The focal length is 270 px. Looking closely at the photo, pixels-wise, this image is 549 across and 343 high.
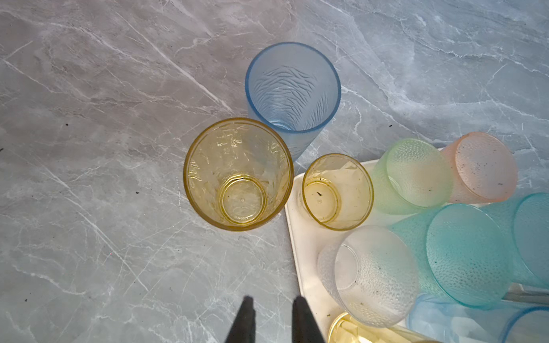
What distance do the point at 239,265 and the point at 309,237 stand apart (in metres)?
0.089

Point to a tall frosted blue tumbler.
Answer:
(292, 88)

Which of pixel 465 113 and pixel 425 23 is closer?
pixel 465 113

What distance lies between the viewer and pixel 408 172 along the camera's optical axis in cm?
27.7

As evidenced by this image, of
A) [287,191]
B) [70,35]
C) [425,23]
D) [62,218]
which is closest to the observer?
[287,191]

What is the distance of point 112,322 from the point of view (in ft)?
0.971

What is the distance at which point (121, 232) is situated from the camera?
1.042 feet

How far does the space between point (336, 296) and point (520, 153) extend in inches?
14.72

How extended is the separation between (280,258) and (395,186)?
0.504 ft

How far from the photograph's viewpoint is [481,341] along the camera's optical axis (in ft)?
0.675

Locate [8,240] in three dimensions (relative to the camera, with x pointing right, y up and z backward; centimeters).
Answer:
(-29.9, -7.2, -30.5)

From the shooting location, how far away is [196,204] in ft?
0.650

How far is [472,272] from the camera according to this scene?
0.740 feet

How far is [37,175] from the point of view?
1.061 feet

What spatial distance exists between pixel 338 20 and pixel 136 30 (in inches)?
12.14

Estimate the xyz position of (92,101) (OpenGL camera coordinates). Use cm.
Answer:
(-24.0, 8.7, -35.2)

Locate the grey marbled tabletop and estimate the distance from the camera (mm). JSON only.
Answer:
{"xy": [68, 133], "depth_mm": 339}

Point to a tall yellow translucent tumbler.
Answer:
[237, 174]

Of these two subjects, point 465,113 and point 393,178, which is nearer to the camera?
point 393,178

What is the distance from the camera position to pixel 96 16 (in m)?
0.382
